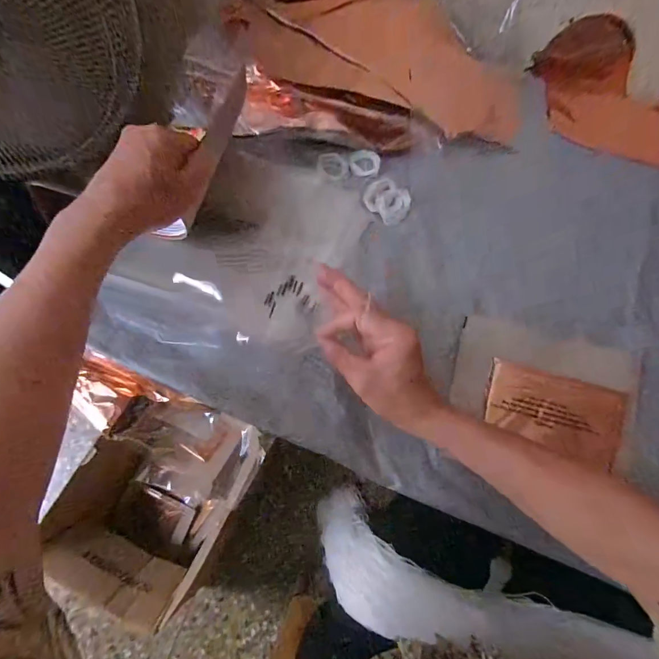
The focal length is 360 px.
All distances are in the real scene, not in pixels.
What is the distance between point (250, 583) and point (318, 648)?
23.9 cm

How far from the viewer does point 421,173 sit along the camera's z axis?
481 millimetres

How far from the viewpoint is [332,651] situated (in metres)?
0.855

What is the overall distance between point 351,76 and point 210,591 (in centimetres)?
115.0

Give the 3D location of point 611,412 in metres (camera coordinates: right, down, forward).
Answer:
(0.291, 0.089, 0.374)

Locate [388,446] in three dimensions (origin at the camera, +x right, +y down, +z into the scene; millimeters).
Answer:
(61, 124, 367)

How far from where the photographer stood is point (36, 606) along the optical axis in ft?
0.580

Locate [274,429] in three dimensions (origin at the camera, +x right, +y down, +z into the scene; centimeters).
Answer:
(-5.7, 10.4, 36.0)

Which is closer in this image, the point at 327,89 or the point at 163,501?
the point at 327,89

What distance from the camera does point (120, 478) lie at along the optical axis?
0.838 meters

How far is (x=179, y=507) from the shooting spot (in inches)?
34.38

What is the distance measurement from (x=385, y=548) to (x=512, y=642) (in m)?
0.156

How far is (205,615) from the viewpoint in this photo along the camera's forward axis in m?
0.872

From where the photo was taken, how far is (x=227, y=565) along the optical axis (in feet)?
3.002

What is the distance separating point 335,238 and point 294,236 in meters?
0.049

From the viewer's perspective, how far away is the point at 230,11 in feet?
1.570

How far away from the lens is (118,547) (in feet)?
2.577

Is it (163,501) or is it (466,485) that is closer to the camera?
(466,485)

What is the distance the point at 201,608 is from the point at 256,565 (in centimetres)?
16.8

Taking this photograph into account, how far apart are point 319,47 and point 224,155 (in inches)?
7.34

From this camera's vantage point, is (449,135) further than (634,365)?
Yes

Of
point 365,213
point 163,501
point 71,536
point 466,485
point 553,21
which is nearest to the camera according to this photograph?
point 466,485

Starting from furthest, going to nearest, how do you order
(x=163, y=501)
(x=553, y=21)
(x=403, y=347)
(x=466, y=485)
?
(x=163, y=501)
(x=553, y=21)
(x=466, y=485)
(x=403, y=347)
